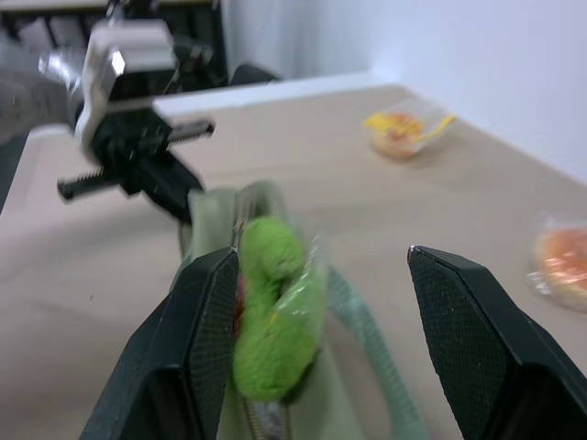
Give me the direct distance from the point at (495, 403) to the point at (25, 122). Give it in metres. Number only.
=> 0.328
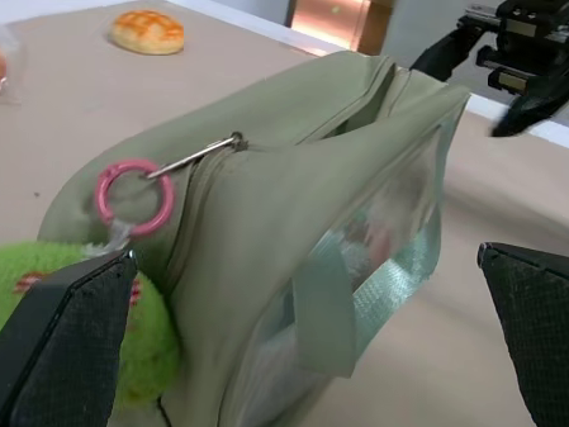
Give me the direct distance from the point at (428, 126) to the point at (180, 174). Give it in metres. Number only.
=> 0.104
